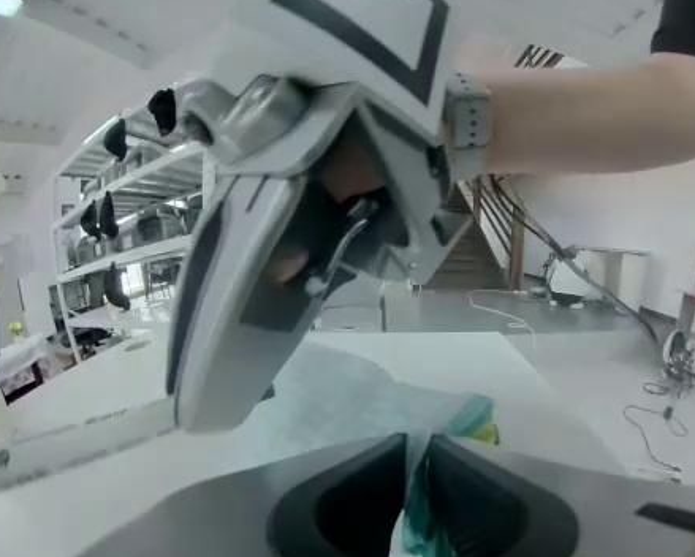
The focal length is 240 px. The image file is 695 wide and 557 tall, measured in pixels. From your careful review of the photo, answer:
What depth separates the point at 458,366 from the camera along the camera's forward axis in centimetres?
25.5

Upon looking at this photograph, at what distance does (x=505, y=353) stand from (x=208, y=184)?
1.26 m

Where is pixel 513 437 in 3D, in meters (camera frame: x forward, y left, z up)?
(0.127, -0.123, -0.122)

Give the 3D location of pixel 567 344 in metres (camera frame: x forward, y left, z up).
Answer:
(1.332, -1.726, -0.476)

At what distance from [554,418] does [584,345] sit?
2095 millimetres

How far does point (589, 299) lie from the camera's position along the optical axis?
1.96 metres

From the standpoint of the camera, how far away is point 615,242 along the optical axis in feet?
5.82

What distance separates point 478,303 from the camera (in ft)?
7.96

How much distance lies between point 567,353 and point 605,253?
1.81 meters

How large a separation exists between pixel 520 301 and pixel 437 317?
123.1 cm

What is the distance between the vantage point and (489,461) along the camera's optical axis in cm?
4.6

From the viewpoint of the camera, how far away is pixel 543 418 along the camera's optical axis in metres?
0.14

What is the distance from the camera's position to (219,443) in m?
0.17

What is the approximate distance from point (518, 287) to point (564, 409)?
3.60 meters

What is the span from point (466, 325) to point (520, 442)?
1968 mm

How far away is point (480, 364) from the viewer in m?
0.25

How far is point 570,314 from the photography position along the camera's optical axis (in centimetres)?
179.8

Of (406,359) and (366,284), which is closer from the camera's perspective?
(406,359)

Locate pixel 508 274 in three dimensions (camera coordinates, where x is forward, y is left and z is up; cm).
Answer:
(303.3, -235.6, 13.3)
